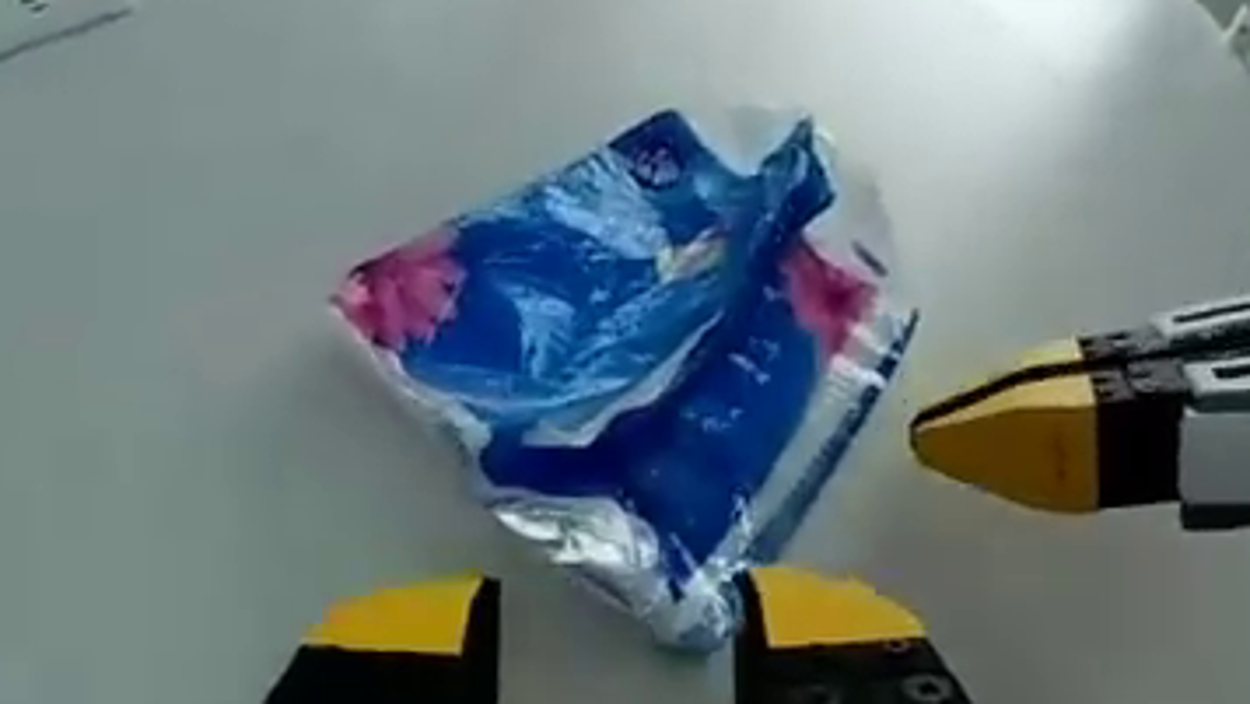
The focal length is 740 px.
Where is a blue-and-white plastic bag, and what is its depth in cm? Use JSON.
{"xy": [653, 337], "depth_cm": 15.4}
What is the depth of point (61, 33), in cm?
19.4
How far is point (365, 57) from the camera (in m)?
0.223
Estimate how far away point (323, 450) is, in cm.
13.9
